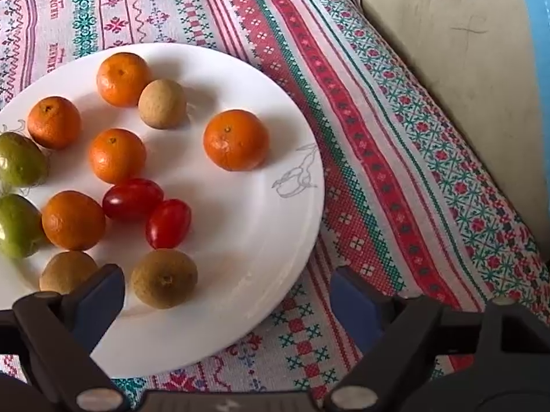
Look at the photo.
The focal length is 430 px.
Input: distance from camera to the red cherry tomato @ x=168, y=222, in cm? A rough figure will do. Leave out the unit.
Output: 20
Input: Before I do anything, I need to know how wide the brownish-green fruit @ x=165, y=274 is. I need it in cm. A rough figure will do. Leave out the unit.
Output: 3
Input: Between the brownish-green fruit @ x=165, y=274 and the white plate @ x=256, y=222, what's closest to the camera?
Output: brownish-green fruit
